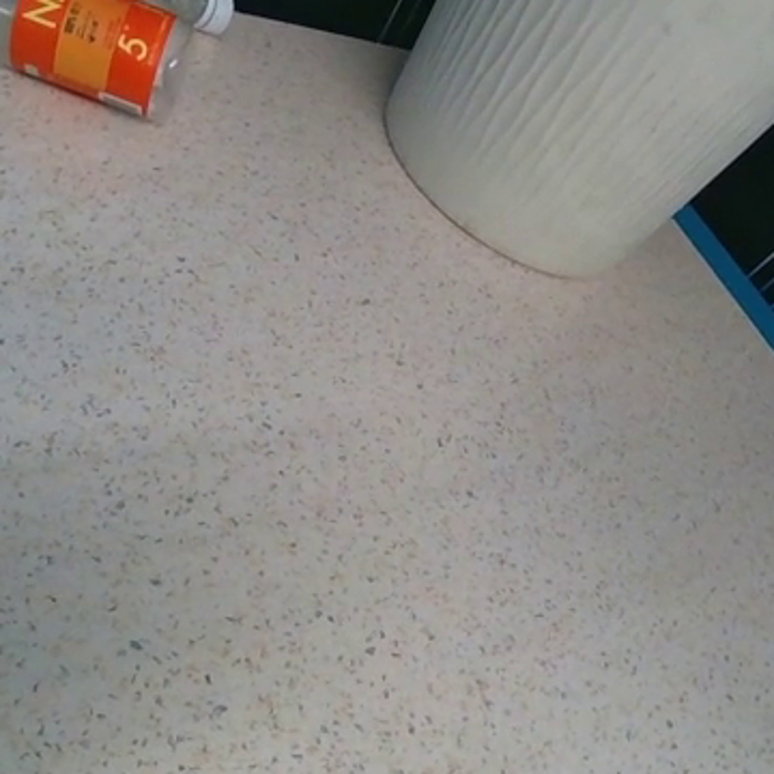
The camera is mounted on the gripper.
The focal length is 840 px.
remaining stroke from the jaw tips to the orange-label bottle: 0.40 m
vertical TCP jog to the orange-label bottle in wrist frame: up 0.04 m
